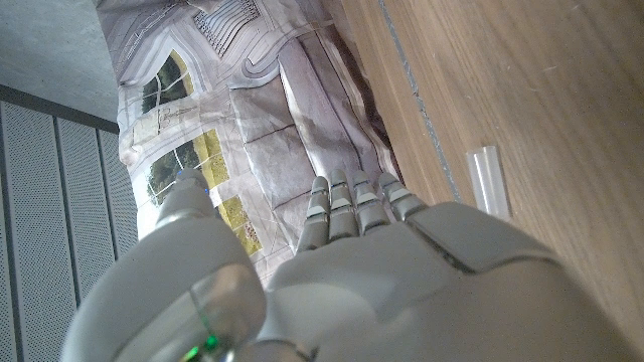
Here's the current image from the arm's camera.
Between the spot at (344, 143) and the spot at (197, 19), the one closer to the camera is the spot at (344, 143).
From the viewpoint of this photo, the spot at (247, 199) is 587 mm away.
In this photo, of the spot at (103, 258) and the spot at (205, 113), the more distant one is the spot at (103, 258).
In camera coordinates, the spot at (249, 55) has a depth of 657 mm.
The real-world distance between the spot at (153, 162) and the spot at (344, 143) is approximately 539 mm.
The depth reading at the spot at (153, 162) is 634 mm.
